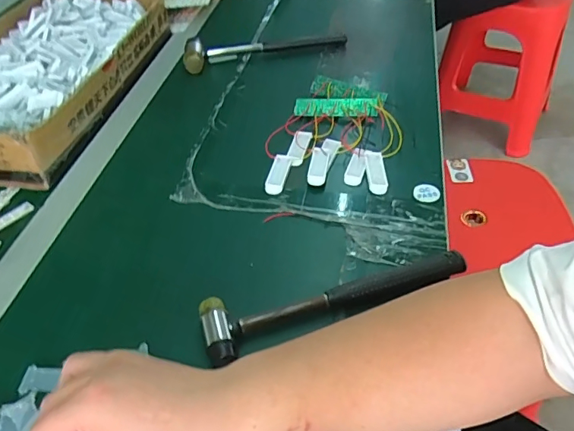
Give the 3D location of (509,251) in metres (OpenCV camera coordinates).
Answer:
(0.370, 0.060, 0.783)

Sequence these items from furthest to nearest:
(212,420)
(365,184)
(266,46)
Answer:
(266,46) → (365,184) → (212,420)

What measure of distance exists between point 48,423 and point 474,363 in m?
0.26

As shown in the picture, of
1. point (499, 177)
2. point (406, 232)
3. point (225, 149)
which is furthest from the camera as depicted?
point (499, 177)

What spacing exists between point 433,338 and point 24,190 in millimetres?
490

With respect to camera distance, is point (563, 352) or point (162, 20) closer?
point (563, 352)

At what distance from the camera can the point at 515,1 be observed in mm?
1391

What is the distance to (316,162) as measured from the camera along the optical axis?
0.54 metres

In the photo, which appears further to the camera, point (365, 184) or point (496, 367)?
point (365, 184)

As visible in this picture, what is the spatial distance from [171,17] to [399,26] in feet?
1.34

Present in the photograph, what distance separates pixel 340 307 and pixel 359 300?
1.8cm

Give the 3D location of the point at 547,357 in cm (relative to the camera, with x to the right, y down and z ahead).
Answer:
(17.0, 9.3, 30.9)

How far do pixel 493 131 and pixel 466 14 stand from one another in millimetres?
459

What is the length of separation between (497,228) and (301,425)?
2.062 feet

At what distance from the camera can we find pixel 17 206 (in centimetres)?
53.8

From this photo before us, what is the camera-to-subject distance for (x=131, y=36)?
2.234 feet

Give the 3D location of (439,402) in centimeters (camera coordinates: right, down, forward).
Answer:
(9.8, 12.0, 30.3)

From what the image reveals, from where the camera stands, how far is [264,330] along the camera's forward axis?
15.60 inches

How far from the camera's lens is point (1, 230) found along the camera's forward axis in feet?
1.68

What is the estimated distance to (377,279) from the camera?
0.42 metres

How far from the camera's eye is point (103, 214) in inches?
20.20

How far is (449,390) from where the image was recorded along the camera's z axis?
30.2 centimetres
